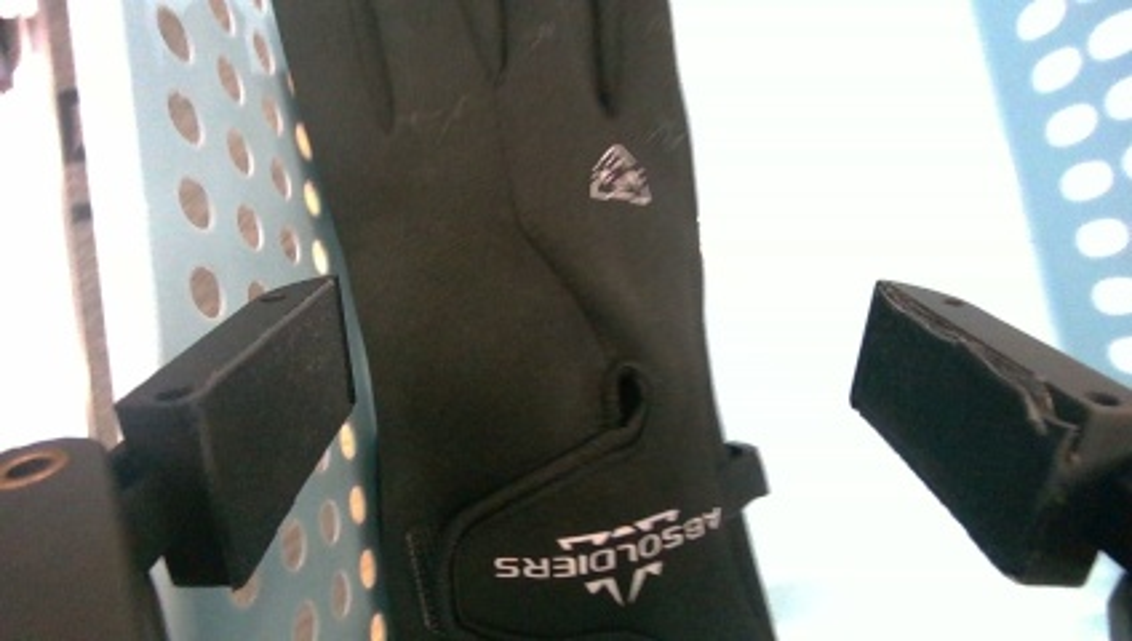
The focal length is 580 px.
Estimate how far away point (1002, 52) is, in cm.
16.5
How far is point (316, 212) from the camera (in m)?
0.14
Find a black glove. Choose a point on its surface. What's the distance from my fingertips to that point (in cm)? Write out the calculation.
Where the fingertips would meet: at (617, 331), depth ≈ 11.2 cm
Black glove: at (492, 110), depth ≈ 13.0 cm
Ahead = object depth - fingertip depth = 13.0 - 11.2 = 1.8 cm
Right of the fingertips ≈ -2.6 cm
Down from the fingertips ≈ -4.9 cm
Straight-line distance = sqrt(ahead^2 + right^2 + down^2) = sqrt(1.8^2 + (-2.6)^2 + (-4.9)^2) = 5.8 cm
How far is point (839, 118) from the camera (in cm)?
17.0
